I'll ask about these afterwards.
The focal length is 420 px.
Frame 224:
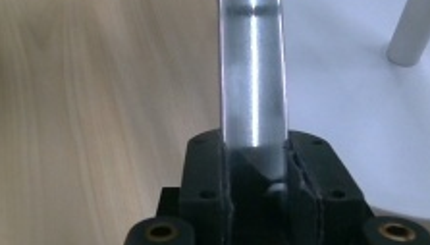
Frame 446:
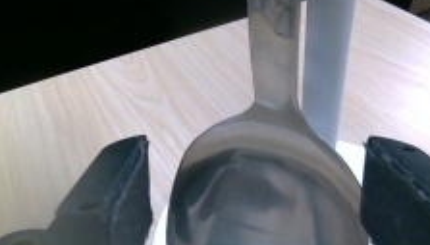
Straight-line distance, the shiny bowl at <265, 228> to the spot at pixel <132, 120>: twenty-eight centimetres.
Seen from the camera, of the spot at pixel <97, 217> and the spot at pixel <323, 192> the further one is the spot at pixel <323, 192>.
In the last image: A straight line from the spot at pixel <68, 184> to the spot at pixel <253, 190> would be twenty-four centimetres long.
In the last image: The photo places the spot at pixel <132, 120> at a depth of forty-two centimetres.
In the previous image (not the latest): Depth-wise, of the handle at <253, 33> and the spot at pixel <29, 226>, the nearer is the handle at <253, 33>.
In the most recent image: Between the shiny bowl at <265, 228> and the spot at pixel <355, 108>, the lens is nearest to the shiny bowl at <265, 228>.
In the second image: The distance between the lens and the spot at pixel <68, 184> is thirty-five centimetres.
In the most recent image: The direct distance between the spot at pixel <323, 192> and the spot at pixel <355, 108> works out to twenty-seven centimetres.
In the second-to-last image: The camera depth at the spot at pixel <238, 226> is eight centimetres.
